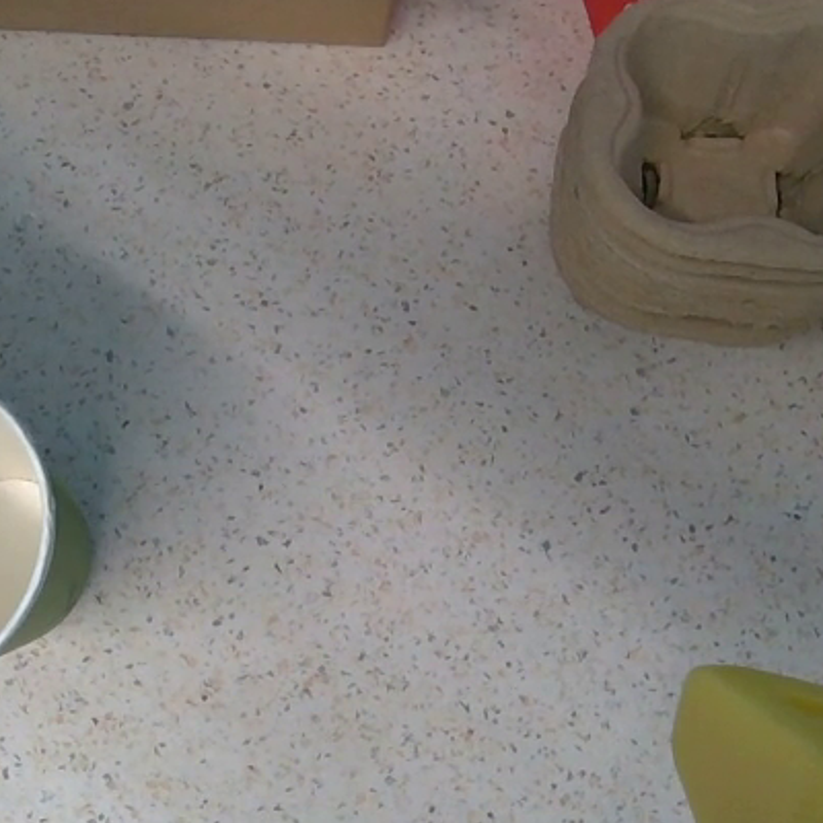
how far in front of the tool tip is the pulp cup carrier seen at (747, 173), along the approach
about 23.4cm
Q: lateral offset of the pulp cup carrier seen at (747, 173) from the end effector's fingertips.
right 16.3cm
